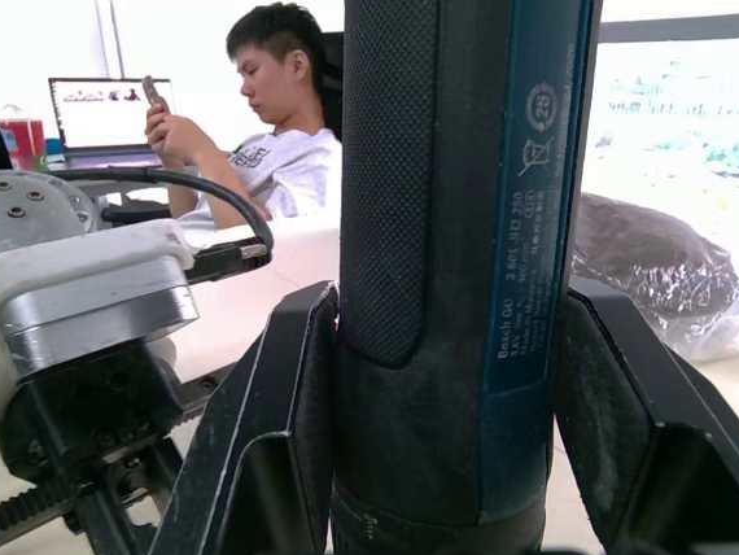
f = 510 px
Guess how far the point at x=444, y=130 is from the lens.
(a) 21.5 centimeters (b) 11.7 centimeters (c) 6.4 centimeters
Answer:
(c) 6.4 centimeters
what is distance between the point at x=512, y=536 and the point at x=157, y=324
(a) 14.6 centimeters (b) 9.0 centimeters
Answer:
(b) 9.0 centimeters
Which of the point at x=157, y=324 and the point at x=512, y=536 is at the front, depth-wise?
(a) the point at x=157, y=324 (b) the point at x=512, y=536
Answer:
(b) the point at x=512, y=536
